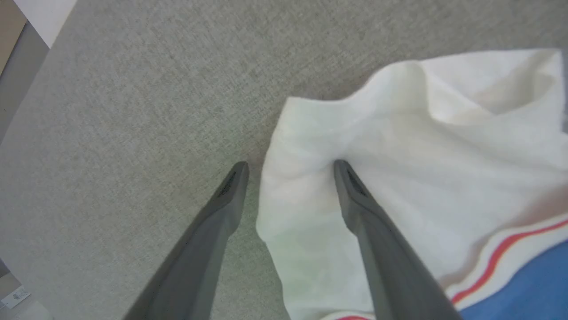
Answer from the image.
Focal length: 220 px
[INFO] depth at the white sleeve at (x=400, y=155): 90 millimetres
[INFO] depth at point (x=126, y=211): 134 millimetres
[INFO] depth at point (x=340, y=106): 84 millimetres
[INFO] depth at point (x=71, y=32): 112 millimetres
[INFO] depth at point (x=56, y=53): 119 millimetres
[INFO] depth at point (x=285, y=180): 99 millimetres
